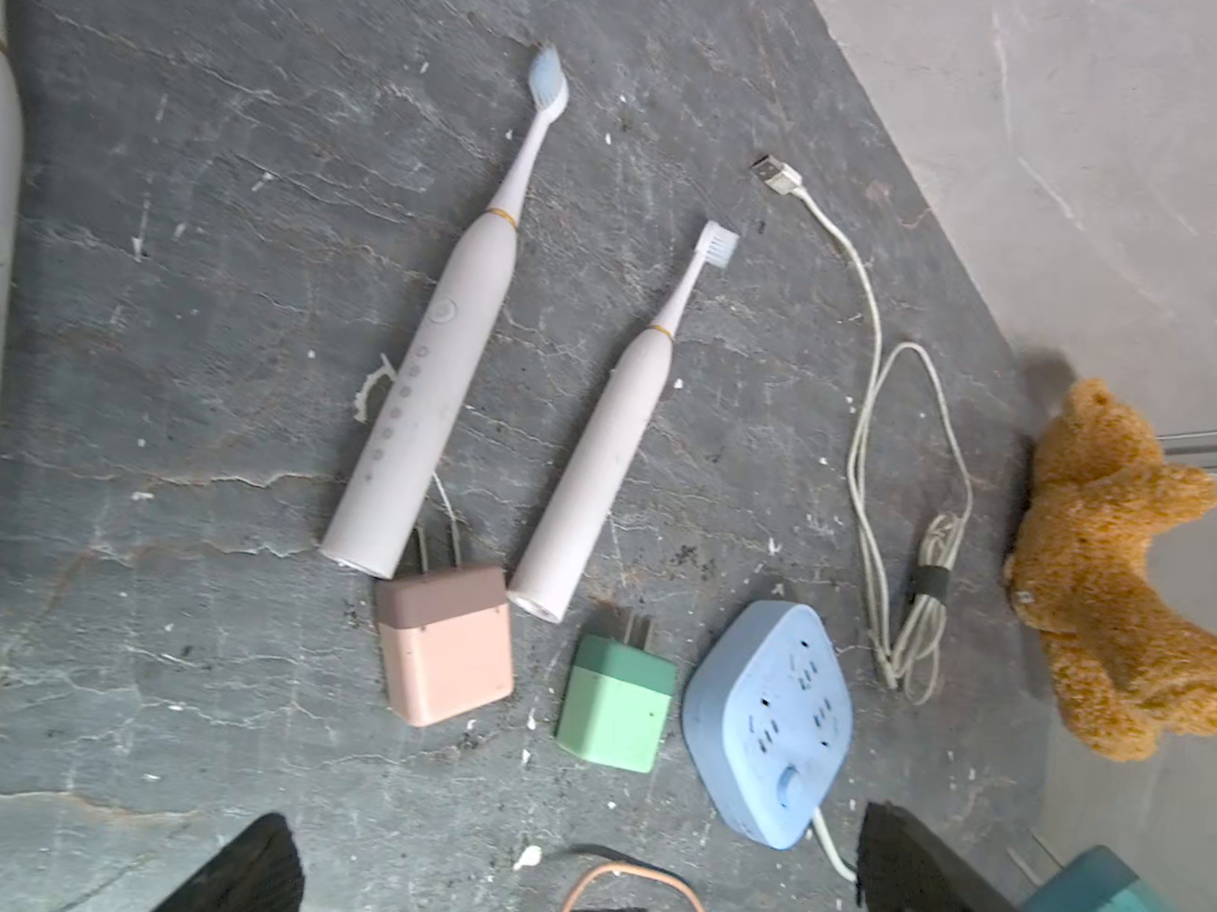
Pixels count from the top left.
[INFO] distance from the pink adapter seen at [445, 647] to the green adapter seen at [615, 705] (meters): 0.081
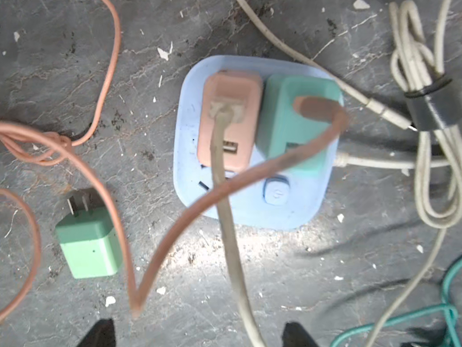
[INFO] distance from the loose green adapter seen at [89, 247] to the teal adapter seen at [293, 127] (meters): 0.172
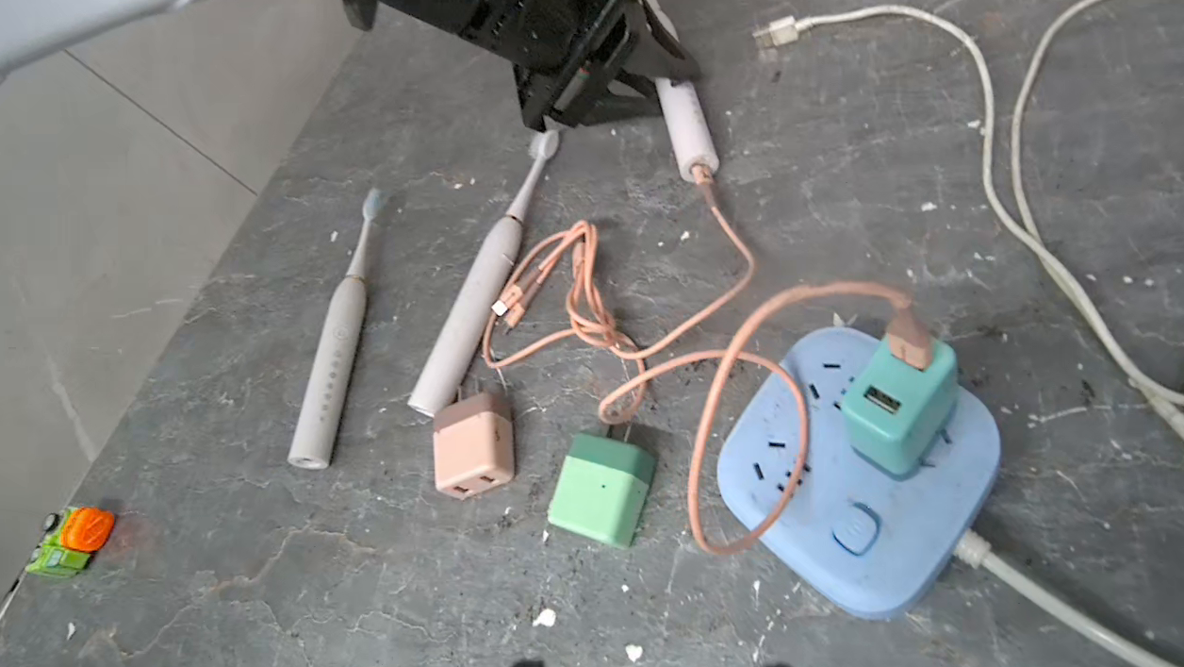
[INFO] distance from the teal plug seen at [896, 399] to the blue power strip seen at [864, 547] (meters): 0.061
